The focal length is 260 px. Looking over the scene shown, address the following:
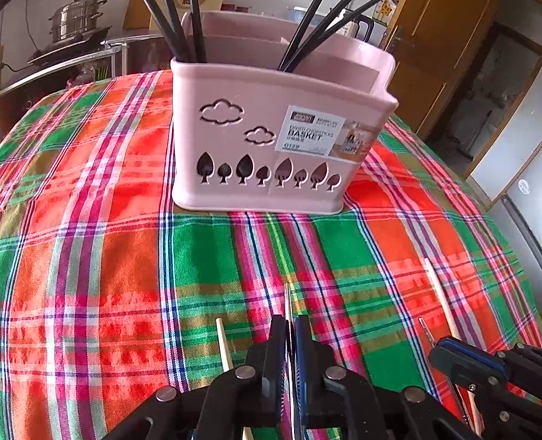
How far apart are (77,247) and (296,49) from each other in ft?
0.67

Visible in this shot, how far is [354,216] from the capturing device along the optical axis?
218 millimetres

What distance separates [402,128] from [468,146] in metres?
3.76

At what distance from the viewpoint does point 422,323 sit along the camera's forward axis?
15.9cm

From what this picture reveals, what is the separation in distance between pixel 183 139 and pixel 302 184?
9.4 centimetres

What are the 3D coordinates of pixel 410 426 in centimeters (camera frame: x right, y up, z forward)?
(3.8, -5.6, 4.5)

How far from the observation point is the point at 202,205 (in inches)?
7.52

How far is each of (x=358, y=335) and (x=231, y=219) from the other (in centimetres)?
12.1

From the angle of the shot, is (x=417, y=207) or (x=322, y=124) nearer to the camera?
(x=322, y=124)

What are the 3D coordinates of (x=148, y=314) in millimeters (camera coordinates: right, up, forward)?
(-73, -52, 129)

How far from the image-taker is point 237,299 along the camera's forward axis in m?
0.15

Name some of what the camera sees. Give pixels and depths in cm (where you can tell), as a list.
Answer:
- pink divided basket [278, 131]: 15.6 cm
- thin metal chopstick [288, 302]
- pale chopstick [224, 347]: 12.5 cm

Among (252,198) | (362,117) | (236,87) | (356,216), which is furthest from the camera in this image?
(356,216)

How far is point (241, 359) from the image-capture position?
0.12 metres

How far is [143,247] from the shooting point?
15.7cm

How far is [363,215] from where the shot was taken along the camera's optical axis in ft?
0.73

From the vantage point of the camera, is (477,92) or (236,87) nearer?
(236,87)

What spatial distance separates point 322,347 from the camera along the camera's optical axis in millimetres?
87
